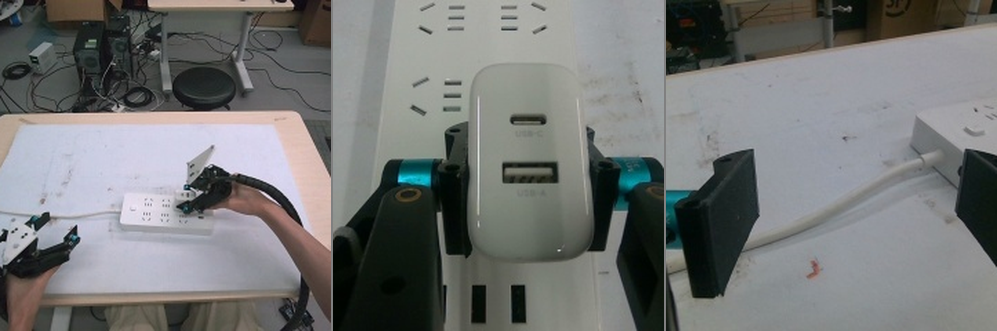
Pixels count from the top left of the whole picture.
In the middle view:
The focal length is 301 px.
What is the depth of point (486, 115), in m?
0.091
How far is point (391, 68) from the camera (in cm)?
13.4
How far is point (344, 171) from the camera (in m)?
0.150
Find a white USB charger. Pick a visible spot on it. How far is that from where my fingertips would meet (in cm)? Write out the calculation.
Where the fingertips would meet: pixel (516, 182), depth ~ 11.2 cm
White USB charger: pixel (529, 159), depth ~ 8.6 cm
Ahead = object depth - fingertip depth = 8.6 - 11.2 = -2.6 cm
Right of the fingertips ~ 0.2 cm
Down from the fingertips ~ -0.8 cm
Straight-line distance = sqrt(ahead**2 + right**2 + down**2) = sqrt((-2.6)**2 + 0.2**2 + (-0.8)**2) = 2.7 cm
